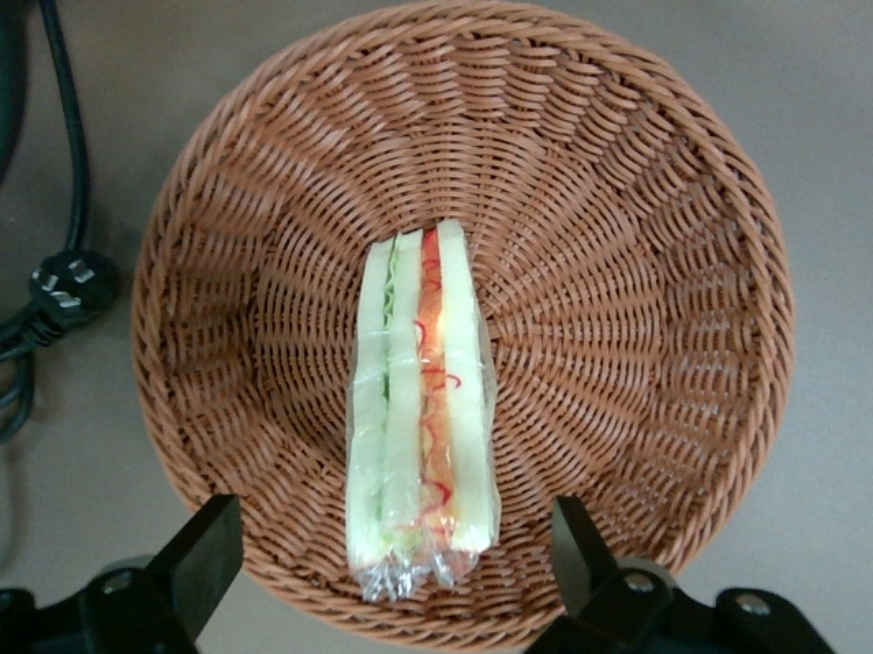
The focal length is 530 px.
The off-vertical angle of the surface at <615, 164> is 26°.
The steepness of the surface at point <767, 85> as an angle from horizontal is 0°.
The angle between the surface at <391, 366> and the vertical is 43°.
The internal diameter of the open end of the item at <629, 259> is 27.0 centimetres.
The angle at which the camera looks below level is 84°.
